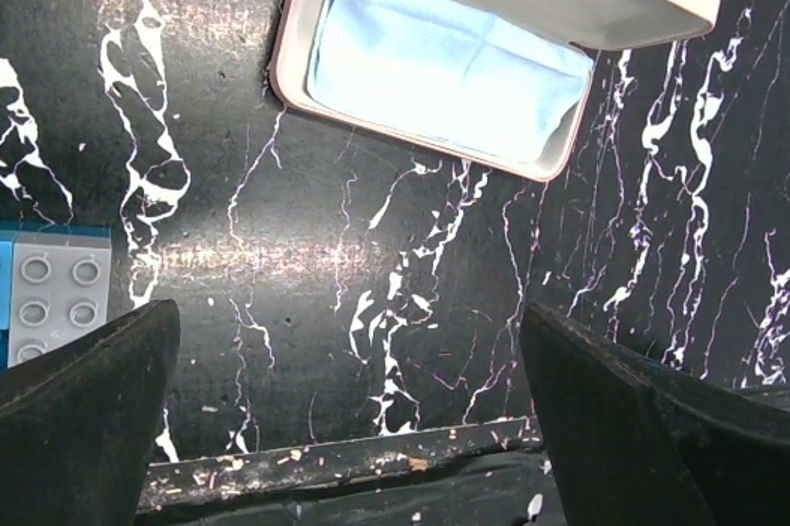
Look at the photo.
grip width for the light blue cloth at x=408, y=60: 6 centimetres
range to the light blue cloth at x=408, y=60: 27 centimetres
